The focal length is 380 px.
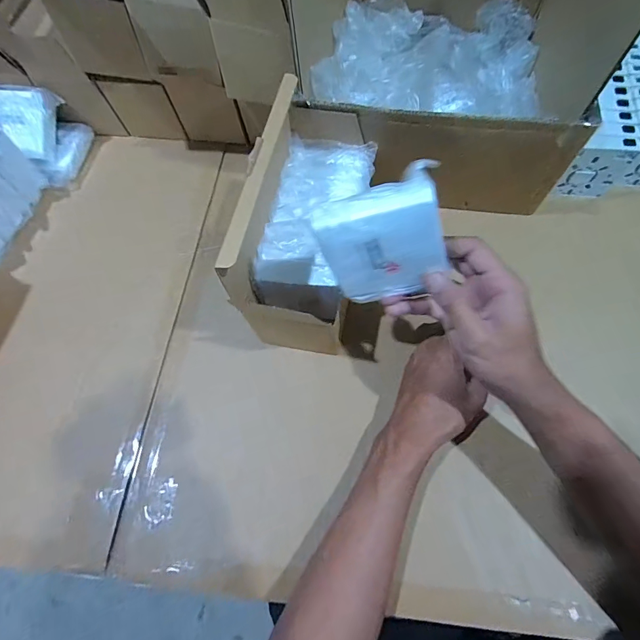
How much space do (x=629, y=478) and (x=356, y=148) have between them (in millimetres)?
378

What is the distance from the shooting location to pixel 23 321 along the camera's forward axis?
0.472 m

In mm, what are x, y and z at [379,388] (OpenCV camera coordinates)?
(66, 73, 423)

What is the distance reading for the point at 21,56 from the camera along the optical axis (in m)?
0.476

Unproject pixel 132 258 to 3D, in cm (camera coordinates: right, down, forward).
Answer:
(-24.3, -8.3, 51.0)

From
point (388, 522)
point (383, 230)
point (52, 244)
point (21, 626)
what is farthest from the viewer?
point (21, 626)

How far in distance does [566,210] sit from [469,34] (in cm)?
29.2

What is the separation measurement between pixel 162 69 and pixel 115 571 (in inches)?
21.40

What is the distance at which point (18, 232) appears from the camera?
1.727 feet

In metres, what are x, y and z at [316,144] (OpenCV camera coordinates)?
(-0.003, -0.201, 0.420)

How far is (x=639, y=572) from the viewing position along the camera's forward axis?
0.290 meters

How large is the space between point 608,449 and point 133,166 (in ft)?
2.133

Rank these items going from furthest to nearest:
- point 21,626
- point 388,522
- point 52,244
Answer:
point 21,626, point 52,244, point 388,522

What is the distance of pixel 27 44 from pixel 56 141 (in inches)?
4.57

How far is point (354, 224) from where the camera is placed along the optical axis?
258 mm

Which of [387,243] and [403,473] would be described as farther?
[403,473]

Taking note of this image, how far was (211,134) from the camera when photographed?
54.9 cm

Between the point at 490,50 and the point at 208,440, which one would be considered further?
the point at 490,50

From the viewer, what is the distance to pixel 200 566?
37.5cm

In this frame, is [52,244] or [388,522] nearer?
[388,522]

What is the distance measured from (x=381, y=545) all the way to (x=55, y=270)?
1.611ft

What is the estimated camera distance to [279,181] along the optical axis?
403 mm

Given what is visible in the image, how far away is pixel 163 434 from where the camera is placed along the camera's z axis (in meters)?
0.424
